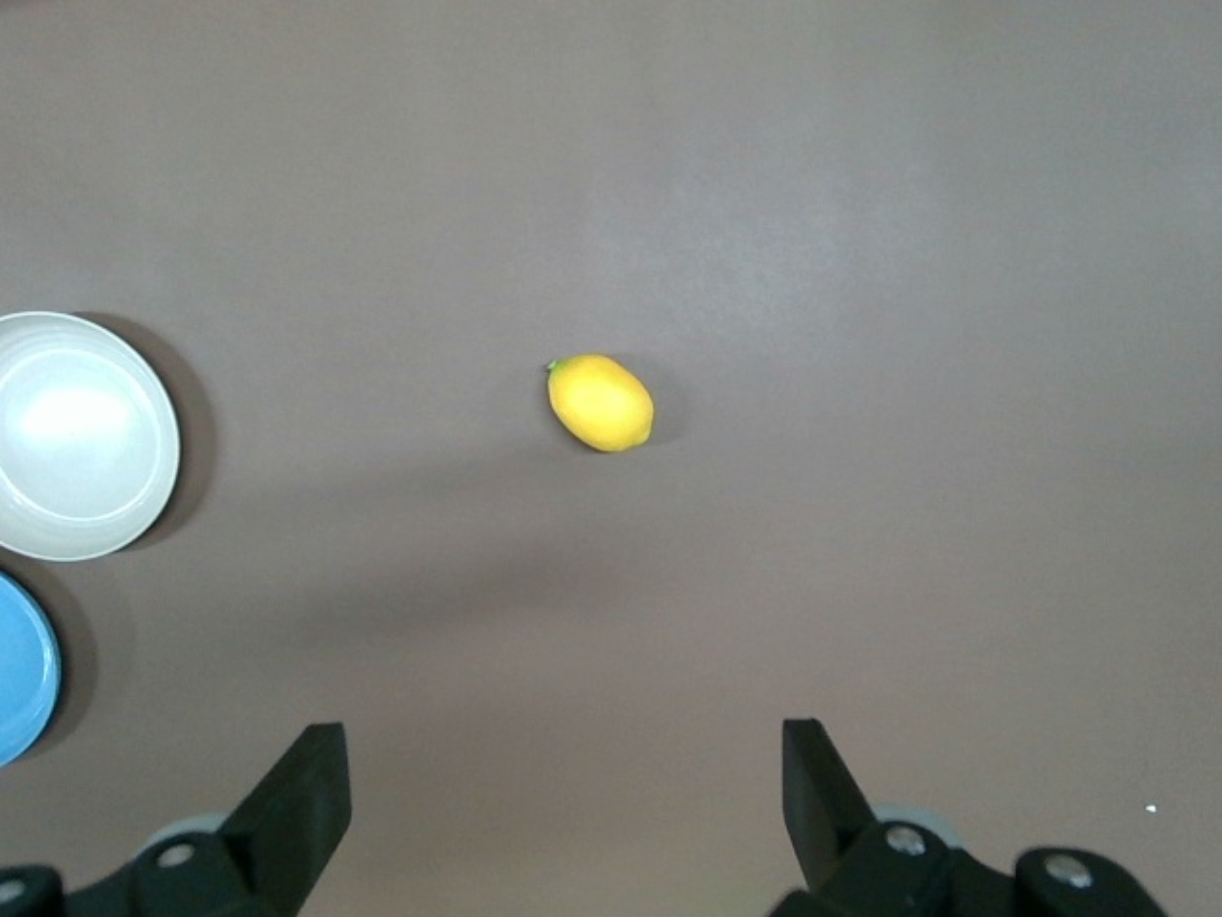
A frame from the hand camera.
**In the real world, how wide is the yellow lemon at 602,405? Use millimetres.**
80

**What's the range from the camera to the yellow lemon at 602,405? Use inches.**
21.6

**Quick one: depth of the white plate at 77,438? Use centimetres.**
58.8

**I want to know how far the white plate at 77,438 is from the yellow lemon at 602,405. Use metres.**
0.425

